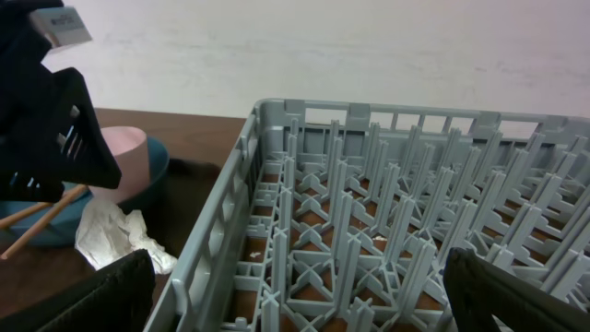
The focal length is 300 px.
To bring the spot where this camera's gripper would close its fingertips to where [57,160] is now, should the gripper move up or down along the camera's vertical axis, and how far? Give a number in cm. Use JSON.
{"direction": "up", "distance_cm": 3.7}

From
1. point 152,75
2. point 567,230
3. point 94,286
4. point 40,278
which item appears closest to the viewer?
point 94,286

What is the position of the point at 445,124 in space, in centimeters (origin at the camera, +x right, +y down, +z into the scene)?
(22.4, -5.9, 43.5)

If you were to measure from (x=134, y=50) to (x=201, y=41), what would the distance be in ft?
0.459

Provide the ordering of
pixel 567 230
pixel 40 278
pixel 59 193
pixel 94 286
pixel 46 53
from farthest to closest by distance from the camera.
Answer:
pixel 567 230 → pixel 40 278 → pixel 59 193 → pixel 46 53 → pixel 94 286

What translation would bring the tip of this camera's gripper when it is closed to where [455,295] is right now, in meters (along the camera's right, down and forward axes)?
(0.049, 0.004, -0.006)

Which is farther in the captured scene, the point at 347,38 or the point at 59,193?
the point at 347,38

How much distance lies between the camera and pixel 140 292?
0.089 metres

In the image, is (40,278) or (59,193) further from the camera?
(40,278)

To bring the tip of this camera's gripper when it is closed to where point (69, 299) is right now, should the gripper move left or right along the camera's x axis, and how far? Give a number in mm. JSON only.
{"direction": "left", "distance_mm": 47}

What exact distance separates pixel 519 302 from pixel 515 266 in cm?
27.7

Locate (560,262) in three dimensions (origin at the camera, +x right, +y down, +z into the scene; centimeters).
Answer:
(22.4, 8.1, 24.7)

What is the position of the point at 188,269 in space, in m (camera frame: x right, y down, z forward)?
(-0.061, 0.062, 0.176)

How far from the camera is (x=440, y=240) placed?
32.7cm

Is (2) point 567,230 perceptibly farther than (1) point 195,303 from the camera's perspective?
Yes

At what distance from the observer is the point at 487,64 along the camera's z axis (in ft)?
1.729

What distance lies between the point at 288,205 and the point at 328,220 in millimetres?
78

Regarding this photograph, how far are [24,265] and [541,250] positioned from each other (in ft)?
1.747

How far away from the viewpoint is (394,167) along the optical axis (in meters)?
0.308

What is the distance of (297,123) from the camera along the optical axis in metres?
0.428

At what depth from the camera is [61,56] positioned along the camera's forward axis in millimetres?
600

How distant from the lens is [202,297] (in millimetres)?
197

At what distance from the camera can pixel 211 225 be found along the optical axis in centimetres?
21.4

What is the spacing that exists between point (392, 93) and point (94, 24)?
580 millimetres

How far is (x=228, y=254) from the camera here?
25.5cm

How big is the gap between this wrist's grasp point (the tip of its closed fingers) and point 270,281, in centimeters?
19.0

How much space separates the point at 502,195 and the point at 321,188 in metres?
0.228
